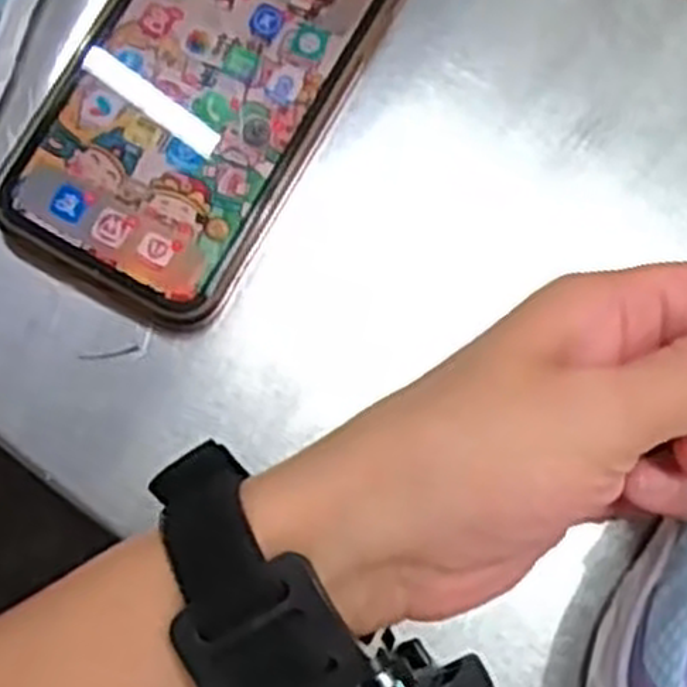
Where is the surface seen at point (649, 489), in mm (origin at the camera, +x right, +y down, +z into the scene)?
(74, 35, 268)

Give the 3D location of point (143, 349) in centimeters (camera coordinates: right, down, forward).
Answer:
(-6.0, 0.2, 31.3)

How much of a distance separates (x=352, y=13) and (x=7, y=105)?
11.3cm

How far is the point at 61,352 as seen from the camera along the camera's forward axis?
31.3 cm

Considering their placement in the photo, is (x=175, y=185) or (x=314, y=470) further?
(x=175, y=185)

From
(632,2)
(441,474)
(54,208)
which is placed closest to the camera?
(441,474)

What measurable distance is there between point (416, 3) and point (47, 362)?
0.16 meters

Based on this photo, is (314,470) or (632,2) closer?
(314,470)

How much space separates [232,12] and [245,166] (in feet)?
0.16

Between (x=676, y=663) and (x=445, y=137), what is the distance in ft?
0.52

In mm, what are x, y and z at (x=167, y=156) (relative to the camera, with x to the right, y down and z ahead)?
(-53, -56, 312)

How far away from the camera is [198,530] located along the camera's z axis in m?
0.24

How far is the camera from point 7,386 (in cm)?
31.1

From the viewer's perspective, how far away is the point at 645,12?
33.8 centimetres

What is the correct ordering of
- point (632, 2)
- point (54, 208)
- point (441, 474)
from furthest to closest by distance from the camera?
1. point (632, 2)
2. point (54, 208)
3. point (441, 474)

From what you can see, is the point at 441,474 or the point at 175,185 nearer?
the point at 441,474

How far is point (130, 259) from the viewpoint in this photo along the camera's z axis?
306mm

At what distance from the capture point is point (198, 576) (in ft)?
0.78

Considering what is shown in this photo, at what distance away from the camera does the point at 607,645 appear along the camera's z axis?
298 millimetres

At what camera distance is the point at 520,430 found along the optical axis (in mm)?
228

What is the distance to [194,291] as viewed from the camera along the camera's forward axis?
12.03 inches

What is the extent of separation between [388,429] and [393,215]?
0.10m

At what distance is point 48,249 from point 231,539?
11.8cm
